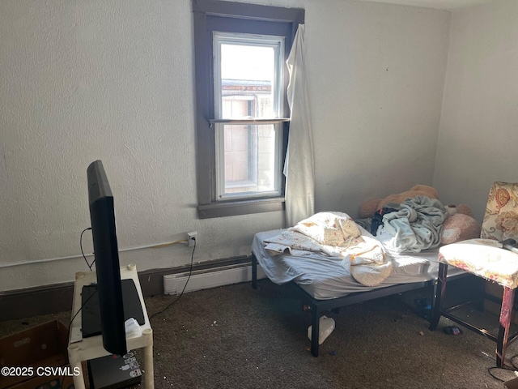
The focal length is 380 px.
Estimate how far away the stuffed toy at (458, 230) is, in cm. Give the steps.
Endpoints: (441, 230), (480, 229)
Actual size: about 26.1 cm
Size in the image = sqrt((480 - 441)^2 + (230 - 229)^2) = 39 px
Depth = focal length * actual size / size in the image = 380 * 26.1 / 39 = 254.3 cm
